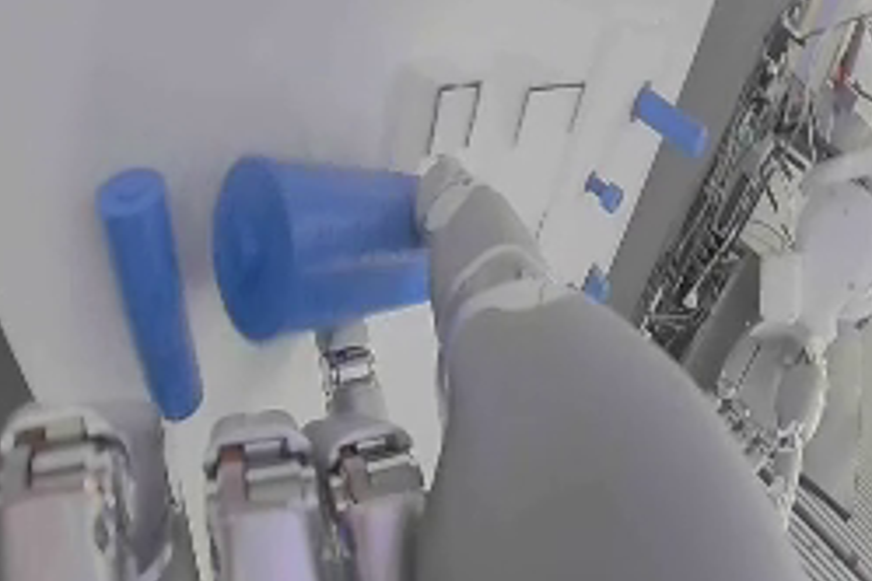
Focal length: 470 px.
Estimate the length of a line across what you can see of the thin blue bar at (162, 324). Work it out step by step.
Physical size ≈ 5.1 cm
Edges: (124, 172), (185, 413)
Apparent size = √((185 - 124)² + (413 - 172)²) = 249 px
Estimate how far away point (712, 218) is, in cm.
69.9
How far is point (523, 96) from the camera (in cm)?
16.9
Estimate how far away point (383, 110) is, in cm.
12.3
